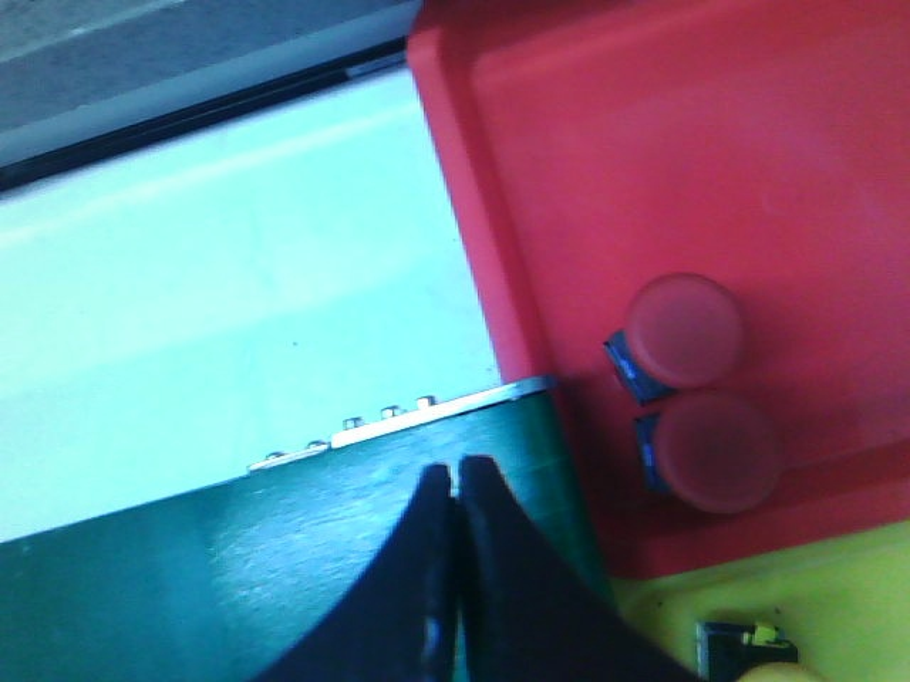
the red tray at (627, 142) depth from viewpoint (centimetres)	32
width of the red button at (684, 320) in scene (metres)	0.04
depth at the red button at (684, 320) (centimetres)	23
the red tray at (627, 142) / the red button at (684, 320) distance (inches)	5
